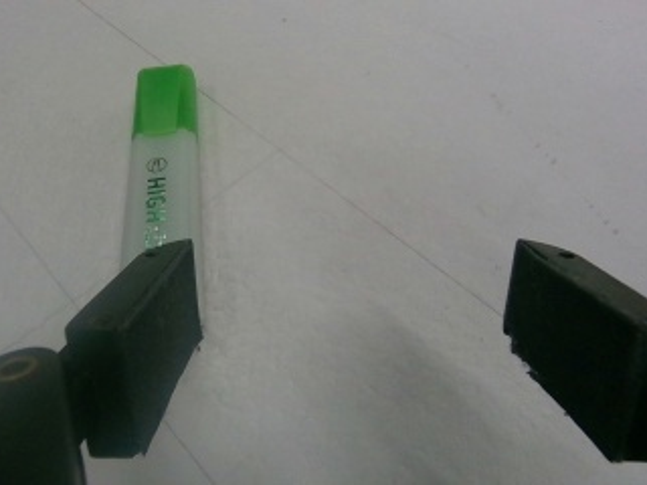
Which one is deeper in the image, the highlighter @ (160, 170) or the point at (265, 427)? The highlighter @ (160, 170) is deeper.
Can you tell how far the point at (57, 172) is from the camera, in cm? Maybe 17.0cm.
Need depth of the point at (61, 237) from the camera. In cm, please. It's 15.5cm away.
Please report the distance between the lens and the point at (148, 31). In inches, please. 8.6in, roughly.
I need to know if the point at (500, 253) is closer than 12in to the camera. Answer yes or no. yes
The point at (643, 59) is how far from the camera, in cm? The depth is 21.3cm.
